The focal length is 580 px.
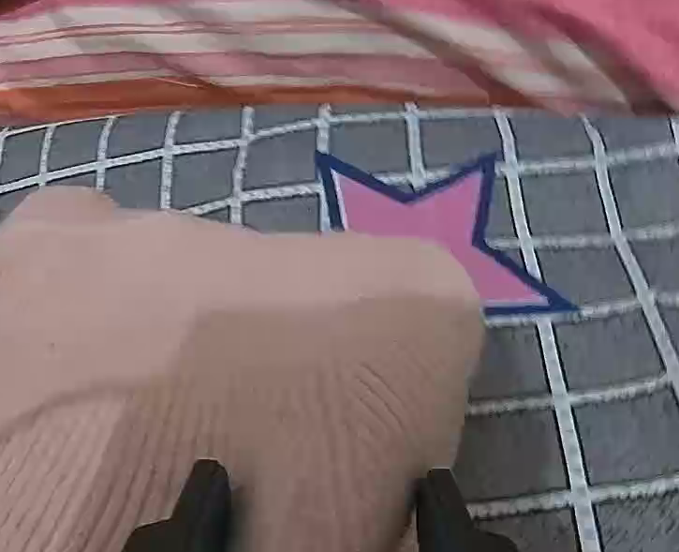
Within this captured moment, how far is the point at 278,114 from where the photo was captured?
0.956 feet

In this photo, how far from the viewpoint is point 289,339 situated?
0.457 feet

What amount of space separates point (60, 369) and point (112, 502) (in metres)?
0.052

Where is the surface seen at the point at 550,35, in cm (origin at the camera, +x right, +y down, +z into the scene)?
(10.5, -12.2, 25.9)

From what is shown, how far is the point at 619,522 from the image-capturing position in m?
0.135

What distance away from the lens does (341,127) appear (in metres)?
0.276

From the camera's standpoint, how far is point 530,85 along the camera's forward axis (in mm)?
278

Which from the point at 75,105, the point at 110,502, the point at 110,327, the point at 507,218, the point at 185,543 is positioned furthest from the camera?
the point at 75,105

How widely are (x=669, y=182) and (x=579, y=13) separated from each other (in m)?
0.093

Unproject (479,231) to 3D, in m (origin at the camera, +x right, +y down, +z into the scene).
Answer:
(0.060, -0.019, 0.244)

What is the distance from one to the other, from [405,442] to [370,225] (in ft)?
0.498

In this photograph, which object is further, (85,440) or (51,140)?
(51,140)

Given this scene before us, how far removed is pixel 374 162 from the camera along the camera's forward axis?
0.872ft

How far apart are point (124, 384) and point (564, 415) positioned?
0.436ft

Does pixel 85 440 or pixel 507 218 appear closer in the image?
pixel 85 440

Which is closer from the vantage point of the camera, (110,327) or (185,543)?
(185,543)

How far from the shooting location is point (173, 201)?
11.11 inches

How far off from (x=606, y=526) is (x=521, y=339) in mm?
82

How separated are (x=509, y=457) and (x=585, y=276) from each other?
0.298 feet

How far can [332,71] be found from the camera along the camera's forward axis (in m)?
0.307

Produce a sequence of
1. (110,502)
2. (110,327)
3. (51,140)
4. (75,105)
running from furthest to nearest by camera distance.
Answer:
(75,105)
(51,140)
(110,327)
(110,502)

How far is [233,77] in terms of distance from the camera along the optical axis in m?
0.320

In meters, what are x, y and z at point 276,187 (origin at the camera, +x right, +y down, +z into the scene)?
(-0.029, -0.042, 0.270)
